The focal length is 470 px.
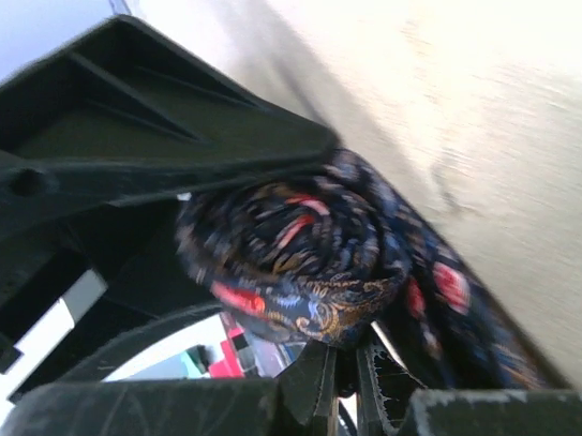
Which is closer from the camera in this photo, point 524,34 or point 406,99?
point 524,34

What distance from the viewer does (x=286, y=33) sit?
0.508 ft

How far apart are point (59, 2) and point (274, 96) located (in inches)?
26.46

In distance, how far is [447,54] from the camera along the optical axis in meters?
0.084

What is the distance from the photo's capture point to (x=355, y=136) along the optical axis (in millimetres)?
136

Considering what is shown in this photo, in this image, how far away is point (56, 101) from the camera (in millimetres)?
144

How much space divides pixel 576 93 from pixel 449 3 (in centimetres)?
2.9

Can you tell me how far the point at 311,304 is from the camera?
0.113 meters

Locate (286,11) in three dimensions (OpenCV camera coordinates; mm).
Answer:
(-1, -66, 148)

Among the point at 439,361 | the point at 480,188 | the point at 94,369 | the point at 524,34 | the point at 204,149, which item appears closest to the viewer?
the point at 524,34

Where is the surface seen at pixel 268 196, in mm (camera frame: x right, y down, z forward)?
(-6, -6, 138)

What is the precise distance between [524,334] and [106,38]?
0.145 metres

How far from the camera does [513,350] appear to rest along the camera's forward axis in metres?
0.095

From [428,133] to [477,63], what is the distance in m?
0.024

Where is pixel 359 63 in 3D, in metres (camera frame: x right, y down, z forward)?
(0.018, -0.039, 0.117)

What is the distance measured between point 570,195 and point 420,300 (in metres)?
0.059

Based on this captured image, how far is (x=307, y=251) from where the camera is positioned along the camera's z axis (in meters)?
0.124

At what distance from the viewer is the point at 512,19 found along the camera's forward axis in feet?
0.218

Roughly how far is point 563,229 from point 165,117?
11.0 centimetres

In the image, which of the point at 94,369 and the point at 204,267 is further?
the point at 94,369

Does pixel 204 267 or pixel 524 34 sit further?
pixel 204 267

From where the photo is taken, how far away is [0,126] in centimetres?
13.4

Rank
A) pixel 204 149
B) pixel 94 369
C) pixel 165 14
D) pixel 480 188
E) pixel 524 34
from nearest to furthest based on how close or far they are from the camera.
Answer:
1. pixel 524 34
2. pixel 480 188
3. pixel 204 149
4. pixel 94 369
5. pixel 165 14
